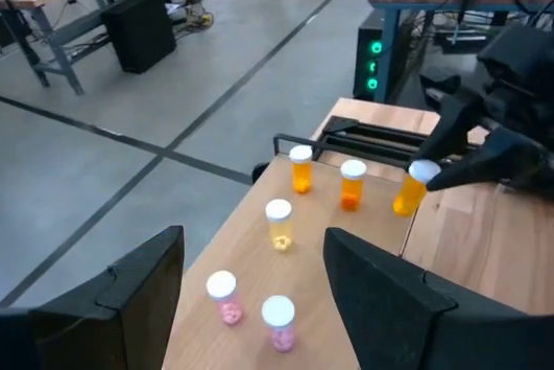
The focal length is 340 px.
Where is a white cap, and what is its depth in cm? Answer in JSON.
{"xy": [277, 306], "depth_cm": 27.6}
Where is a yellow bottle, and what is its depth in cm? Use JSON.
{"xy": [423, 169], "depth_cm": 30.6}
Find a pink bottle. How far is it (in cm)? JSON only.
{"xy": [221, 282], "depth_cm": 30.2}
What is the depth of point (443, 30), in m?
2.168
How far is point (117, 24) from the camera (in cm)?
294.9
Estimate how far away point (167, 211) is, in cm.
185.3
